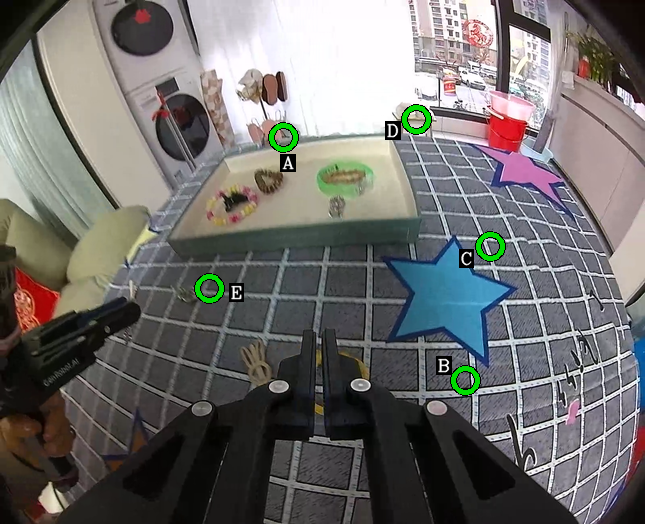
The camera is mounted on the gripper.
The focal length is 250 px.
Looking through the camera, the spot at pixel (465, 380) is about 15.0 centimeters away.
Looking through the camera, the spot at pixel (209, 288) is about 24.9 centimeters away.
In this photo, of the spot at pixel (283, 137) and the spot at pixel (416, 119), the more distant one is the spot at pixel (283, 137).
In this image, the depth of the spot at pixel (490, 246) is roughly 21.4 centimeters.
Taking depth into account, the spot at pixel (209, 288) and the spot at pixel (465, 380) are 25.6 centimeters apart.
